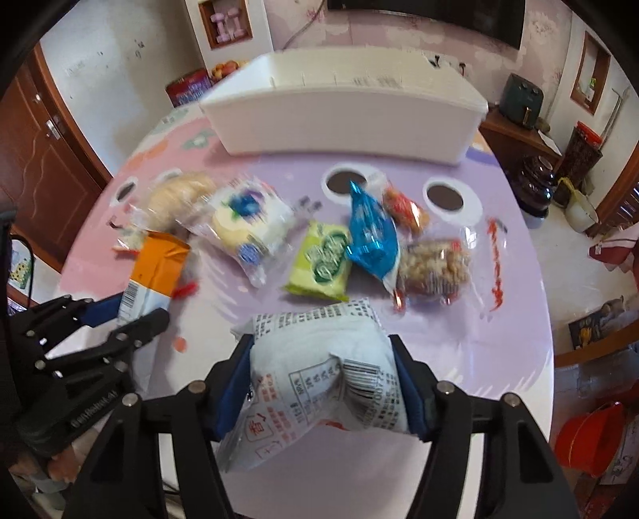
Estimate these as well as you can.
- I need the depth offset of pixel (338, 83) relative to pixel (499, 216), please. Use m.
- 0.147 meters
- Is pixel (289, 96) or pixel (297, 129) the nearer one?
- pixel (289, 96)
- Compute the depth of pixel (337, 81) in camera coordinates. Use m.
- 0.343 meters
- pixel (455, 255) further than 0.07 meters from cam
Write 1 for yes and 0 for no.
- 1
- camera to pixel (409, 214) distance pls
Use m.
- 0.186 meters
